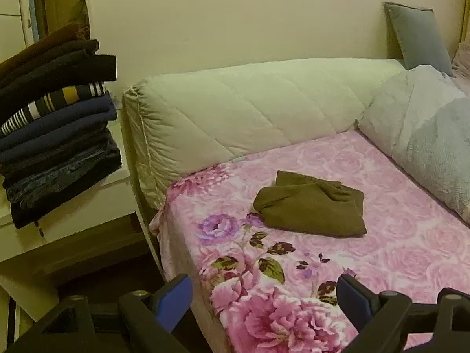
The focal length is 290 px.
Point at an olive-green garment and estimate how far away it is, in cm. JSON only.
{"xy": [304, 204], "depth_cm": 74.3}
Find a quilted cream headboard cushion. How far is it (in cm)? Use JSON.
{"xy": [192, 122], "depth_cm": 88.6}
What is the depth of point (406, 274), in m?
0.616
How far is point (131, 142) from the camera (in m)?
0.996
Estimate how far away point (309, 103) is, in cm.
102.1
